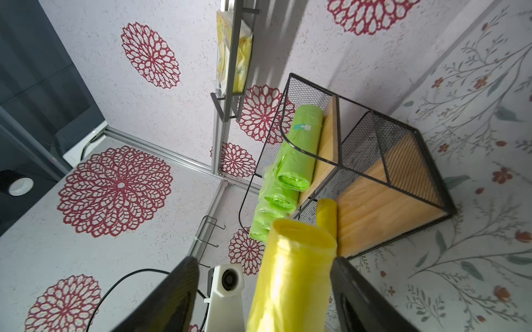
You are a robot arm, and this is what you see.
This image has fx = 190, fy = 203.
Viewed upside down, would the yellow trash-bag roll @ 292,291 look lower in the photo than the teal sticker @ 303,127?

No

Would a stick that only spans the distance from the camera to the teal sticker @ 303,127 be long enough to touch the yellow trash-bag roll @ 292,291 from the camera?

Yes

Would the yellow trash-bag roll @ 292,291 need a longer hook than the teal sticker @ 303,127 to pull it in to the camera?

No

